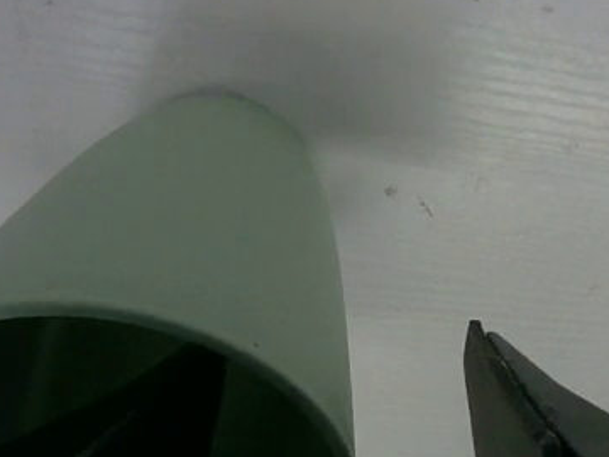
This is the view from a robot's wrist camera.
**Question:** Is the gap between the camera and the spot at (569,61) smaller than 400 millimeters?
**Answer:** Yes

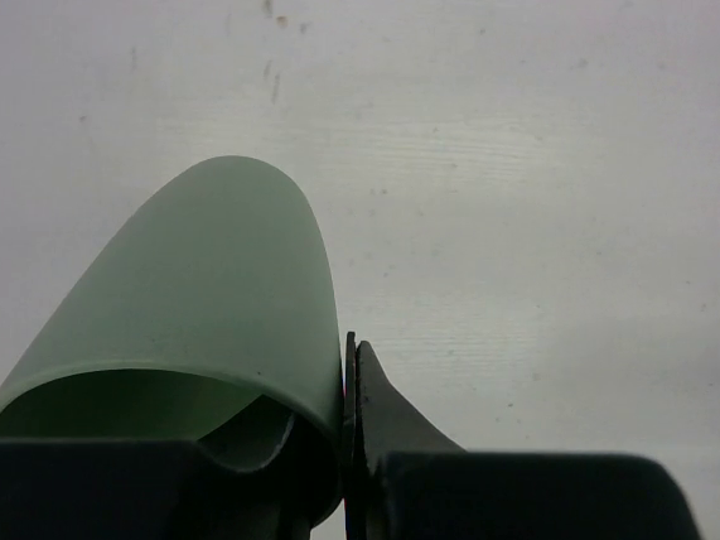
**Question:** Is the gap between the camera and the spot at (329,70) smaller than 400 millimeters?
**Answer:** Yes

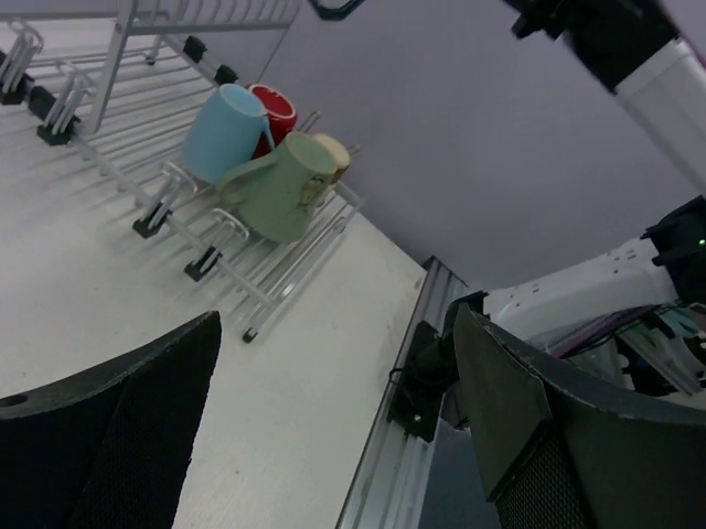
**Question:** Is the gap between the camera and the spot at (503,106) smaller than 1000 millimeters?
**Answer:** Yes

